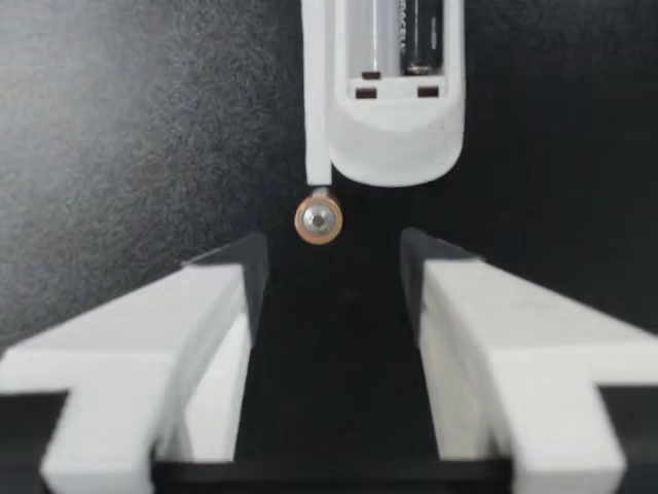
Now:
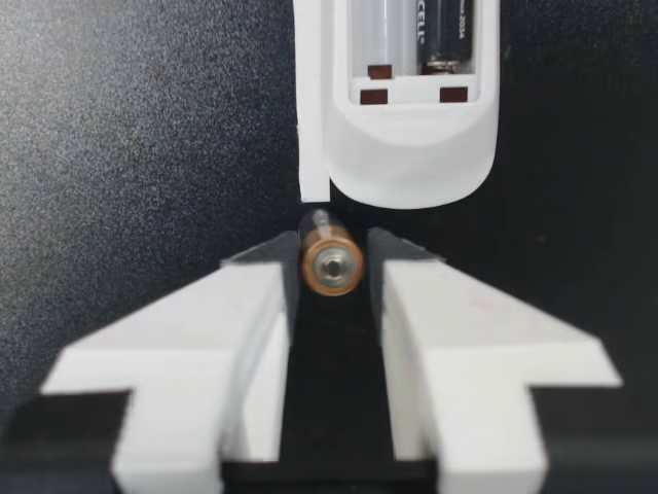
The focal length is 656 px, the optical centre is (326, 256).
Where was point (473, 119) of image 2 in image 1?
[444, 111]
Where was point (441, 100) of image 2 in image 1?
[419, 96]
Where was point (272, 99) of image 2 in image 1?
[286, 100]
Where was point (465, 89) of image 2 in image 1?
[436, 87]
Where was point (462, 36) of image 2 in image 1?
[434, 47]
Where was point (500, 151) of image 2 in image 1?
[469, 142]
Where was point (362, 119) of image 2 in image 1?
[357, 111]
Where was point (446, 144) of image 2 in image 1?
[424, 131]
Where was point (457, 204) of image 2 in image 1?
[434, 183]
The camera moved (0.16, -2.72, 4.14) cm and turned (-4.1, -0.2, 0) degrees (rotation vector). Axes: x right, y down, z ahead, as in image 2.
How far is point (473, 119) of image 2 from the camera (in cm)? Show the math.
Same point in image 1: (444, 111)
Lens distortion: small
Corrected for the turn = (444, 111) rotated by (4.1, 0.2, 0) degrees = (449, 61)
Shift in y = 61 - 119 = -58 px
Pixels from centre = 61 - 256 = -195 px
Depth = (focal length * move down - pixels from centre * move ahead) / shift = (656 * (-2.72) - (-195) * 4.14) / (-58) = (-1784.32 - (-807.3)) / (-58) = -977.02 / (-58) = 16.8 cm
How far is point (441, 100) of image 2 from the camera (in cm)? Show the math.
Same point in image 1: (419, 96)
Lens distortion: small
Corrected for the turn = (419, 96) rotated by (4.1, 0.2, 0) degrees = (423, 45)
Shift in y = 45 - 100 = -55 px
Pixels from centre = 45 - 256 = -211 px
Depth = (focal length * move down - pixels from centre * move ahead) / shift = (656 * (-2.72) - (-211) * 4.14) / (-55) = (-1784.32 - (-873.54)) / (-55) = -910.78 / (-55) = 16.6 cm
